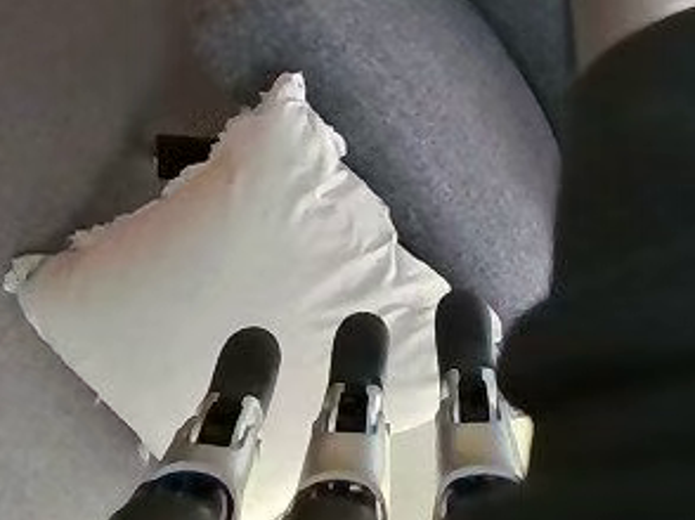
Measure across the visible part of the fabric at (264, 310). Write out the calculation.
Actual size ≈ 32.4 cm
Edge pixels: (119, 412), (391, 223)
Apparent size = sqrt((391 - 119)^2 + (412 - 223)^2) = 331 px
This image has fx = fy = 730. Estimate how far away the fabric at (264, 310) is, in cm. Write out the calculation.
Distance = focal length * actual size / apparent size = 730 * 32.4 / 331 = 71.5 cm
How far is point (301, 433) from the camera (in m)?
0.71
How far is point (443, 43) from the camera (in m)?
0.97
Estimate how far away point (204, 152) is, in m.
0.97
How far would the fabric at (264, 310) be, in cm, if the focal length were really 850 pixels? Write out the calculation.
Distance = focal length * actual size / apparent size = 850 * 32.4 / 331 = 83.2 cm
